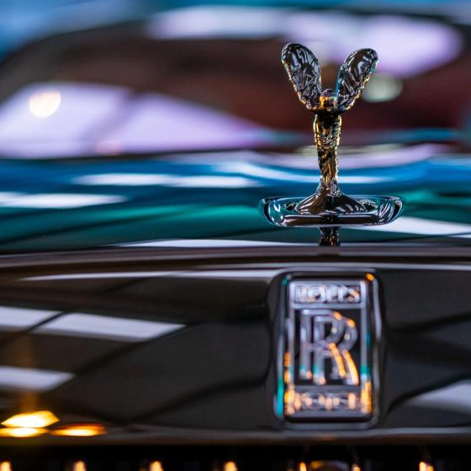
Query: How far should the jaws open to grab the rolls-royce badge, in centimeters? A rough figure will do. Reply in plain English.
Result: roughly 4 centimetres
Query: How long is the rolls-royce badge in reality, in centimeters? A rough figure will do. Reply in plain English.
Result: 6 centimetres end to end.
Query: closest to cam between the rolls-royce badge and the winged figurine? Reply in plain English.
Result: The rolls-royce badge is closest.
